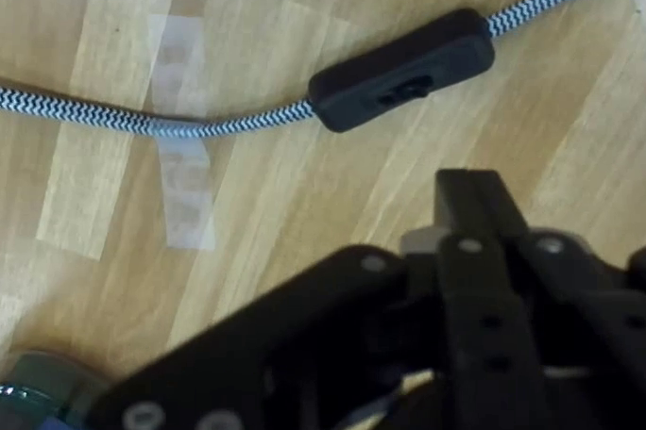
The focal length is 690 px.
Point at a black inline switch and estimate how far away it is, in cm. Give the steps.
Pixel: (442, 54)
Opposite edges: (312, 108), (488, 33)
Apparent size = √((488 − 312)² + (108 − 33)²) = 191 px
Real size ≈ 5.7 cm
Distance = focal length × real size ÷ apparent size = 690 × 5.7 ÷ 191 = 20.6 cm
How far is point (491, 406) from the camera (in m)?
0.079
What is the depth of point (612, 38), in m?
0.216
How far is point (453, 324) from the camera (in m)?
0.097
